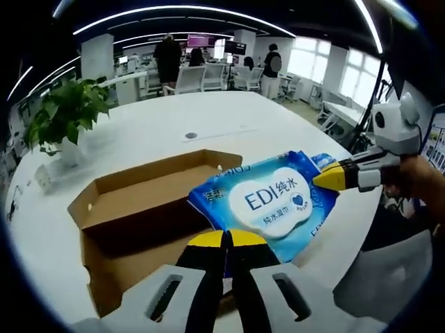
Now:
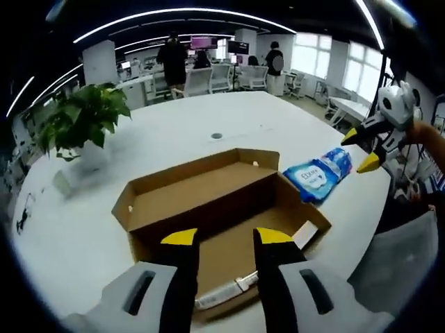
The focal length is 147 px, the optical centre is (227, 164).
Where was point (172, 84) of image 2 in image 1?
[164, 81]
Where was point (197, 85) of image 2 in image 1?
[189, 84]
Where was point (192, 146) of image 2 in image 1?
[164, 146]
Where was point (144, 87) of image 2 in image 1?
[138, 83]
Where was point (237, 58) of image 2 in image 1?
[233, 58]
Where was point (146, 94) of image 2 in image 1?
[139, 90]
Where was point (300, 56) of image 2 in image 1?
[298, 60]
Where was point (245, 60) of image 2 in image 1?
[241, 60]
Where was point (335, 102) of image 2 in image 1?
[329, 107]
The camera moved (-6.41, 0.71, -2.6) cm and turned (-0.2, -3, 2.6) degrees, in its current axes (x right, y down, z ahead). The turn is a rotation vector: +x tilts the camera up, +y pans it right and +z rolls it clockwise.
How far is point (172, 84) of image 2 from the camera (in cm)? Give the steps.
Match in image 1: (164, 81)
Lens distortion: too large to triangulate
Depth ≈ 225.4 cm
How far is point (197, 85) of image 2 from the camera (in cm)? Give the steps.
Match in image 1: (189, 84)
Lens distortion: too large to triangulate
Depth ≈ 188.1 cm
